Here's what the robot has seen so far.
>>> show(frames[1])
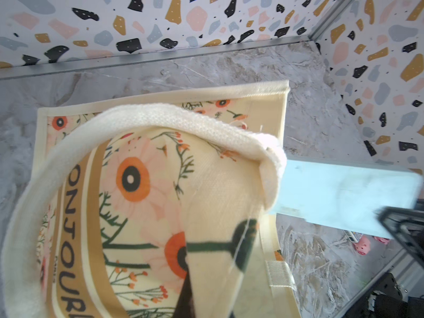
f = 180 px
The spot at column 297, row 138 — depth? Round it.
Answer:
~0.53 metres
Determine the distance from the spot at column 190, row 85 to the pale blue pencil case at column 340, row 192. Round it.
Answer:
~0.39 metres
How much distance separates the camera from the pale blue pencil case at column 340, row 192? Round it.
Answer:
~0.17 metres
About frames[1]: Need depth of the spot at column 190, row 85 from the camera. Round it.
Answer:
~0.46 metres
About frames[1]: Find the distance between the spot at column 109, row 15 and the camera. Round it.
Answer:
~0.35 metres
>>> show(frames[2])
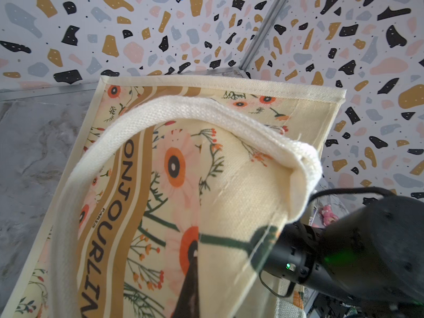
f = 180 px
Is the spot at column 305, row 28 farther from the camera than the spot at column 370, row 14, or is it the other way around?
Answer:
the spot at column 305, row 28
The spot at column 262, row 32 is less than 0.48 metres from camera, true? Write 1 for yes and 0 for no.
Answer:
0
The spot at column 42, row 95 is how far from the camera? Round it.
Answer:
~0.40 metres
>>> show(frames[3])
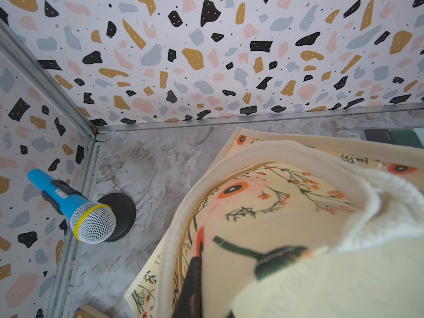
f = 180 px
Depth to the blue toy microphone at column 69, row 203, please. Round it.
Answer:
~0.24 metres
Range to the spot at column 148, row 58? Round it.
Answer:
~0.42 metres
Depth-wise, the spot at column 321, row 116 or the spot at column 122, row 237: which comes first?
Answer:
the spot at column 122, row 237
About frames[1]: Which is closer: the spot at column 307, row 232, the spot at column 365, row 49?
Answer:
the spot at column 307, row 232
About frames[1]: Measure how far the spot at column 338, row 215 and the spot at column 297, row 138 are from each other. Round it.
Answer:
~0.39 metres
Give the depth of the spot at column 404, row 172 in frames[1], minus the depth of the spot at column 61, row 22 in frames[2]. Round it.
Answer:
-0.20 metres
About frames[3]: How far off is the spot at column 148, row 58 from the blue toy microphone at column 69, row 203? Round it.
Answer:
~0.33 metres
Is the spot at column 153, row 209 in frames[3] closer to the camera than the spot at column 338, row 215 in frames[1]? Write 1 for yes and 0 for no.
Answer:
0
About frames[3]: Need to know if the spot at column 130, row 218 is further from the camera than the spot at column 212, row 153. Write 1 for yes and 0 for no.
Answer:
0
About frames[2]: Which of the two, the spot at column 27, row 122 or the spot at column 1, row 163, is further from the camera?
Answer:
the spot at column 27, row 122
